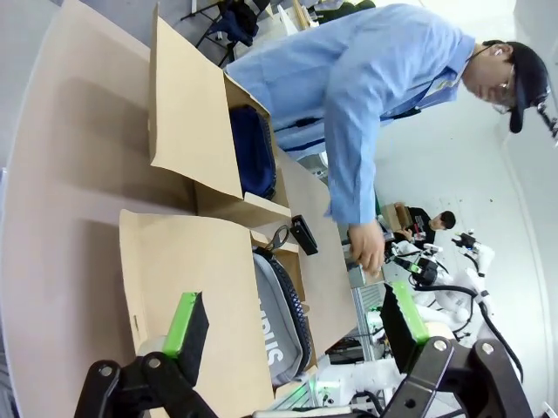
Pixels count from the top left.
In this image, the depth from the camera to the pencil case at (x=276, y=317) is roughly 46 cm.
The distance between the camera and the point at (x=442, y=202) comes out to 331 cm.
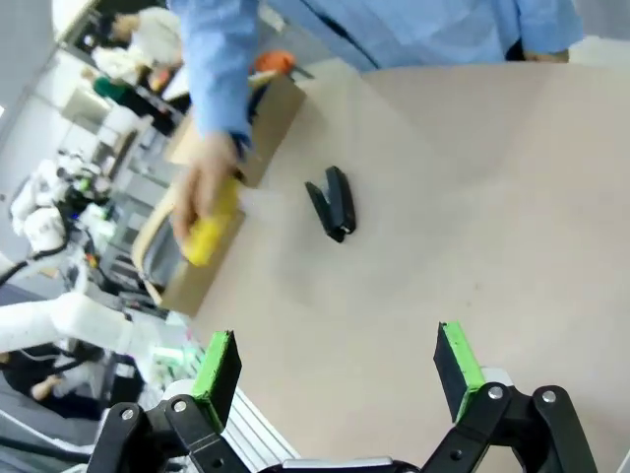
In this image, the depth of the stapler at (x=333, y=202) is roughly 51 cm.
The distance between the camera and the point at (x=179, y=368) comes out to 91 cm.
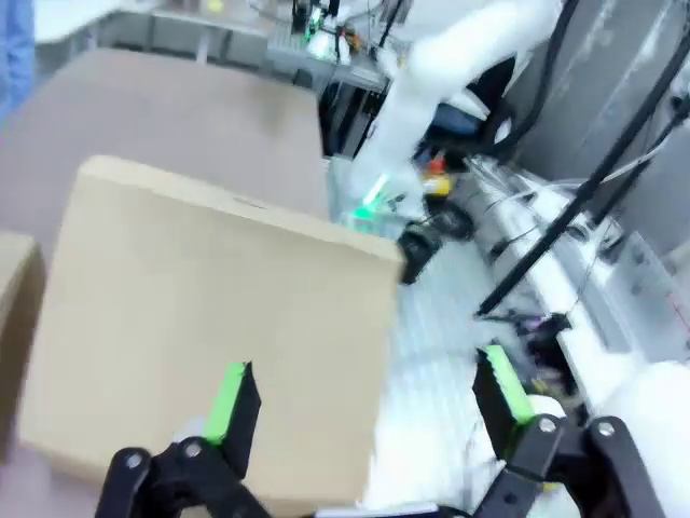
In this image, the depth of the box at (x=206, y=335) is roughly 23 cm.
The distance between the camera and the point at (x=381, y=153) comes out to 83 cm.
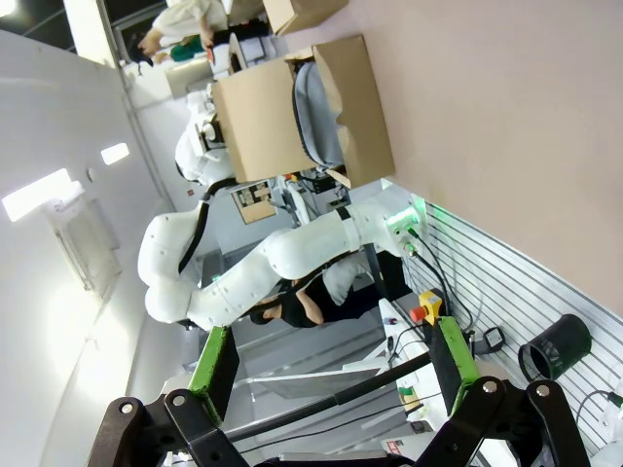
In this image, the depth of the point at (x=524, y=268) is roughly 54 cm.
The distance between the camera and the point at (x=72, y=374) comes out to 188 cm.
